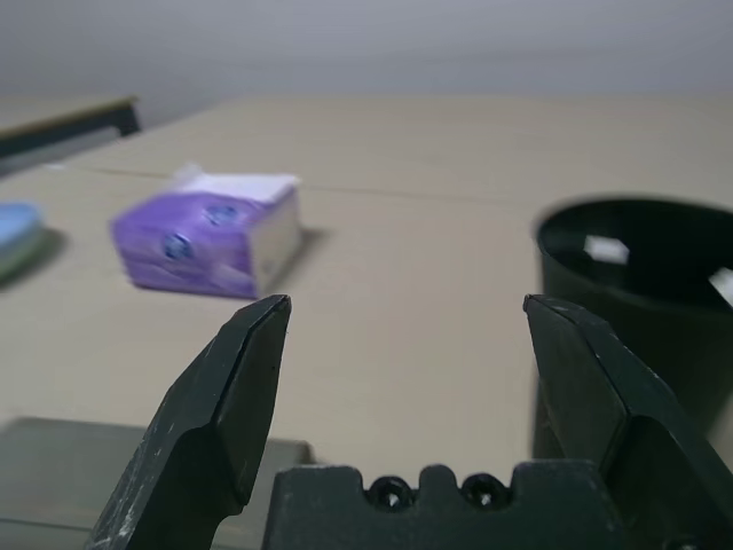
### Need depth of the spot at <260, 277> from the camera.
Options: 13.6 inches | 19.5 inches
13.6 inches

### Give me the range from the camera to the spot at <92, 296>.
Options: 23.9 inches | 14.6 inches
14.6 inches

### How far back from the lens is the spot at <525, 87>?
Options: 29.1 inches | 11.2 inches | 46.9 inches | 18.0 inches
46.9 inches

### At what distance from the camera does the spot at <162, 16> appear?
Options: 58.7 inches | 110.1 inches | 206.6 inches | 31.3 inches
58.7 inches

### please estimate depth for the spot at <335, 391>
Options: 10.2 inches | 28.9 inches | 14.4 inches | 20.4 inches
10.2 inches

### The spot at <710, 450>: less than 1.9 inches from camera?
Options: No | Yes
No

